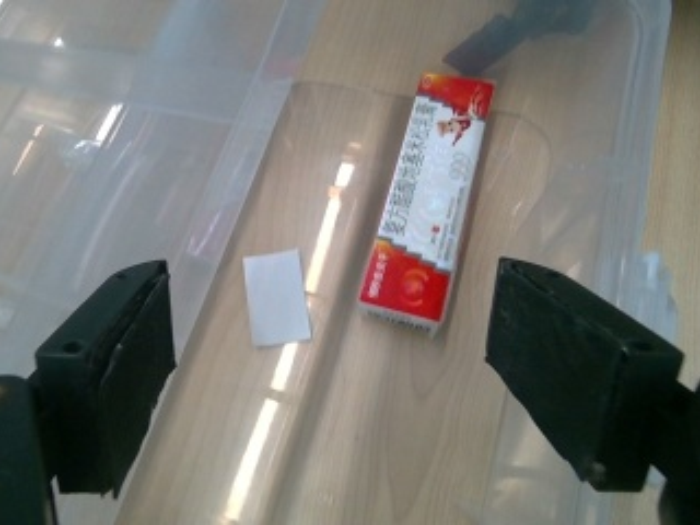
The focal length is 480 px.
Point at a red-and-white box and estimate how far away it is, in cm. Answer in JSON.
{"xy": [423, 224], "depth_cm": 23.7}
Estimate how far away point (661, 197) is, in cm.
25.0
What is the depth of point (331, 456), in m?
0.232
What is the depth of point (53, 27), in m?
0.378
